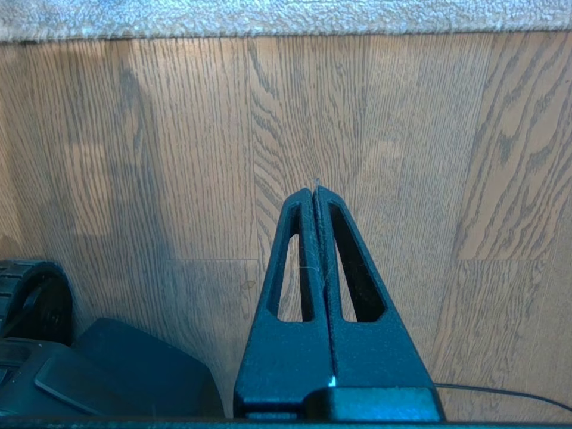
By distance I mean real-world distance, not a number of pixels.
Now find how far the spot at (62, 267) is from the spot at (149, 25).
approx 0.339 m

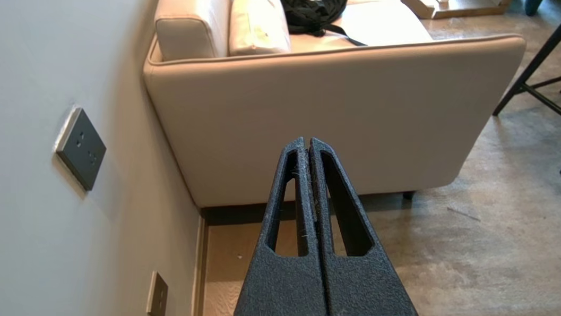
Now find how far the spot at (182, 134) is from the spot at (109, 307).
approx 0.444 m

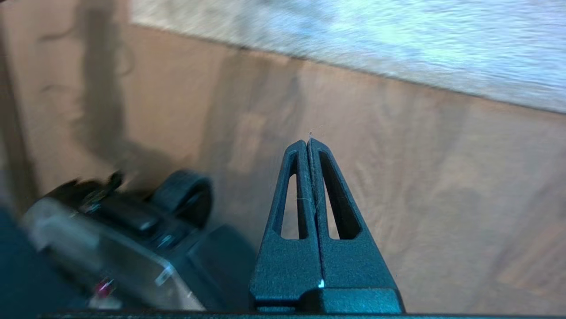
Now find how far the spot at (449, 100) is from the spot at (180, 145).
approx 0.503 m

